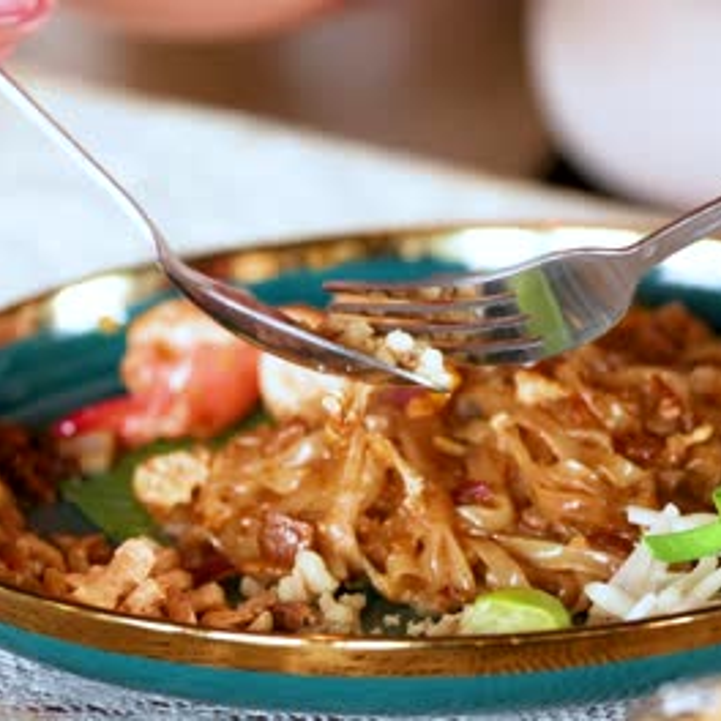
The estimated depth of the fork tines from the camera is 642 mm.
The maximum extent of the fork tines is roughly 47 mm.
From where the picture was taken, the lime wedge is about 586 mm away.
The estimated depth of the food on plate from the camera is 639 mm.
